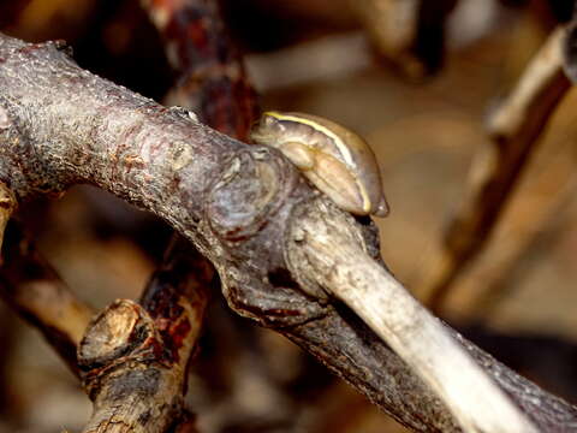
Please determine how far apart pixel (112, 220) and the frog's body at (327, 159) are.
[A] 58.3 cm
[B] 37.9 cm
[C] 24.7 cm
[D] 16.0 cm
C
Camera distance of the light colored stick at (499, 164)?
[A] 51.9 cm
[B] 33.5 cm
B
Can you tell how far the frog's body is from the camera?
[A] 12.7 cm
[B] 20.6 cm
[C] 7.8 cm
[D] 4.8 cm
B
